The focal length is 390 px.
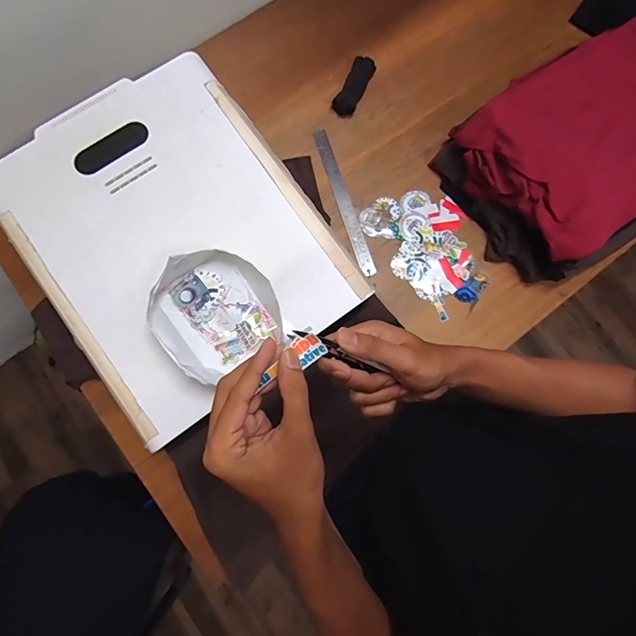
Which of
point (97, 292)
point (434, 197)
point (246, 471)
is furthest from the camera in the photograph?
point (434, 197)

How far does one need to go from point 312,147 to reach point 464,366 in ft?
1.993

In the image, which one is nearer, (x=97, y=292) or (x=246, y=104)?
(x=97, y=292)

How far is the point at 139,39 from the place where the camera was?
36.30 inches

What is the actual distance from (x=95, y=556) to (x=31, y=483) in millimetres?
642

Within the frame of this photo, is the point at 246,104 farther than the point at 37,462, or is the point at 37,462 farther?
the point at 37,462

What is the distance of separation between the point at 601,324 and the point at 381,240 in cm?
130.4

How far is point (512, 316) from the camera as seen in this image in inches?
29.90

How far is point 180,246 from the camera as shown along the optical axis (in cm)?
57.8

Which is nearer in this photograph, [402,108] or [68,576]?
[402,108]

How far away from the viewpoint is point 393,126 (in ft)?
2.664

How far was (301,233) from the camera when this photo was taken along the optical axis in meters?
0.590

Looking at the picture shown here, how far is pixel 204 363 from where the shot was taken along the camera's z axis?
53.8 centimetres

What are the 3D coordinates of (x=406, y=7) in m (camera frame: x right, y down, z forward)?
(0.194, -0.680, 0.846)

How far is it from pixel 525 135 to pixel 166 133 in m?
0.637

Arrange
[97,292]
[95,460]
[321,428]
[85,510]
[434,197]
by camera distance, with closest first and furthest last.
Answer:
[97,292], [321,428], [434,197], [85,510], [95,460]

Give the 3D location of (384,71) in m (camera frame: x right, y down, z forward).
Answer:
(0.140, -0.522, 0.821)

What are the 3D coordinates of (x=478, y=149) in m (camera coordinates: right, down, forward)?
(0.287, -0.302, 0.693)

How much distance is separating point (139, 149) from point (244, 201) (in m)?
0.186

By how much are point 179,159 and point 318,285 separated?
0.960 ft

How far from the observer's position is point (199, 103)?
0.613m

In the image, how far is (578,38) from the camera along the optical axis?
86.2 cm

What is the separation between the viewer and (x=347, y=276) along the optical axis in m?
0.585
